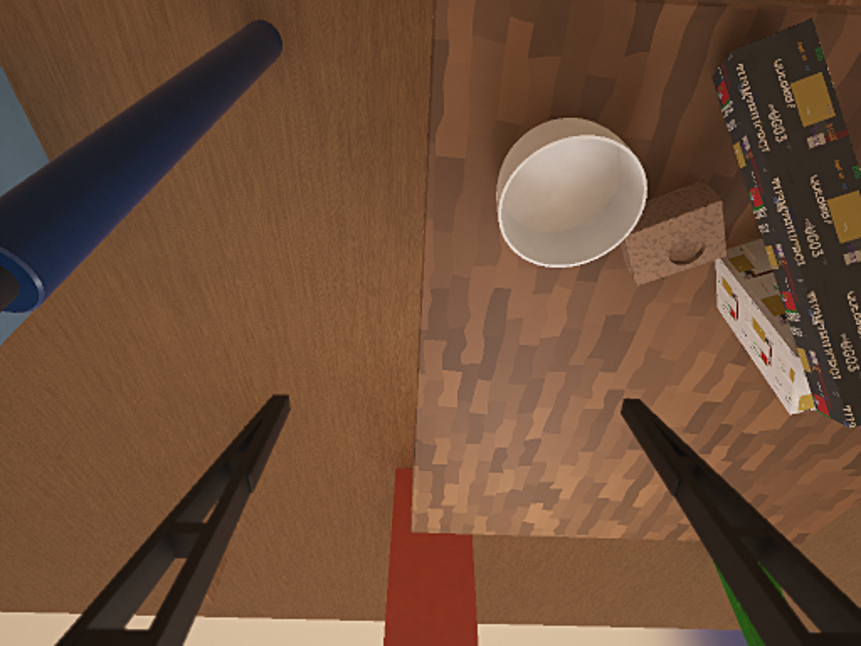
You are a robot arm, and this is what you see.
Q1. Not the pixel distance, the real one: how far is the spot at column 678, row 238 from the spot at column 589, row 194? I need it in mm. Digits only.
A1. 80

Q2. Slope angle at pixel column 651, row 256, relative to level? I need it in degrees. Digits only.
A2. 0

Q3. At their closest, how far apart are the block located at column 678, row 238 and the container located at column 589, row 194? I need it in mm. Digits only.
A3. 8

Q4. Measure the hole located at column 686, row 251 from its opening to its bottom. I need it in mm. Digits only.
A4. 6

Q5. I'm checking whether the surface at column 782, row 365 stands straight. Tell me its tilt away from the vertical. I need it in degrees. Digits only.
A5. 0

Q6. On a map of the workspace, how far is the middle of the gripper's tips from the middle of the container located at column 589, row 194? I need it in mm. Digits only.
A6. 112

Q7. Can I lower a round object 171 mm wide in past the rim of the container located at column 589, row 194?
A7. nope

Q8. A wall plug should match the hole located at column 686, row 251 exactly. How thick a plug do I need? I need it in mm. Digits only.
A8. 29

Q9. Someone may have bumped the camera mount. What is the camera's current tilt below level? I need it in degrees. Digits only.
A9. 48

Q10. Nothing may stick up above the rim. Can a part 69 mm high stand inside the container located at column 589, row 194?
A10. nope

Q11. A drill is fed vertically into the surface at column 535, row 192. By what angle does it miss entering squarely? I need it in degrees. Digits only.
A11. 0

